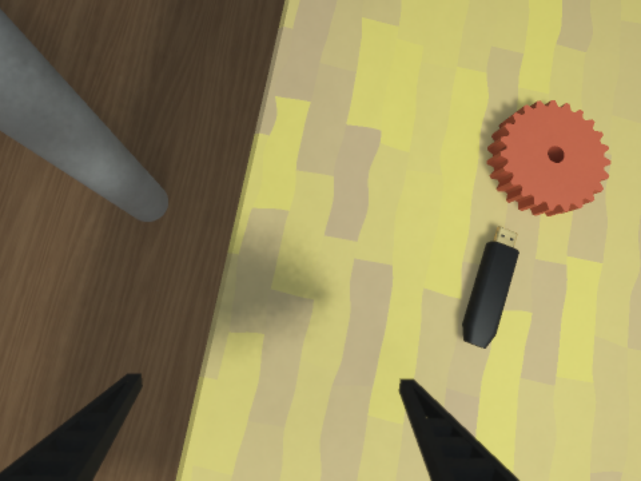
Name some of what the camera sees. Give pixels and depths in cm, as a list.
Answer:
- plug [490, 289]: 15.4 cm
- gear [532, 163]: 16.2 cm

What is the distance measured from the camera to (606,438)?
0.160 meters

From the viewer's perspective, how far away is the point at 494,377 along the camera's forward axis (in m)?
0.157

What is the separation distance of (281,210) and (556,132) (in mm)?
112

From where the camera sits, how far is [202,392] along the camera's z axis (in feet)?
0.465

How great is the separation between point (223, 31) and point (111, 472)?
1.023m

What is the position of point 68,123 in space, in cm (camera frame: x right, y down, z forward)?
(-28.8, -13.4, 44.8)

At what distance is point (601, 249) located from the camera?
0.171 meters

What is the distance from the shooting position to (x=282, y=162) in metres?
0.158

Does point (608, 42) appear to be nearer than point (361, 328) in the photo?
No

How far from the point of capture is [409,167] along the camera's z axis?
0.165 metres

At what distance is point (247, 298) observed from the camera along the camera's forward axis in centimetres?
14.9

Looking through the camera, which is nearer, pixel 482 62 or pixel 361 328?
pixel 361 328

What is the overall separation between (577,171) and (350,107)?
0.301 feet

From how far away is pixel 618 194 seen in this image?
0.578 ft

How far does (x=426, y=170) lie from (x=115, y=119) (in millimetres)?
947

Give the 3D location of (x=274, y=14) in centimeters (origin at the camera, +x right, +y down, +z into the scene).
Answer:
(-11.7, -56.7, 101.0)

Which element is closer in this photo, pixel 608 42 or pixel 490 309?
pixel 490 309
